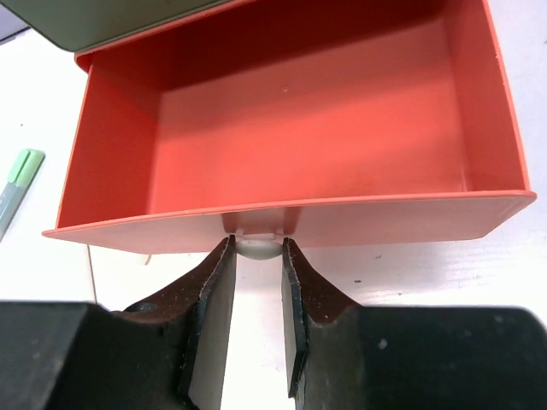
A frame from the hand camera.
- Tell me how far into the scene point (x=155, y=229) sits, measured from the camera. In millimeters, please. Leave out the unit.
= 148
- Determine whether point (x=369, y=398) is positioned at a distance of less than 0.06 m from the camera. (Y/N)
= Y
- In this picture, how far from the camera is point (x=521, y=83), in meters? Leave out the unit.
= 0.231
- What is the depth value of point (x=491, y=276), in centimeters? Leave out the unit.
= 20.4
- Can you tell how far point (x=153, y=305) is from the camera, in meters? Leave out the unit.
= 0.077
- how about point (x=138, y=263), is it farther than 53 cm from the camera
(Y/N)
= N
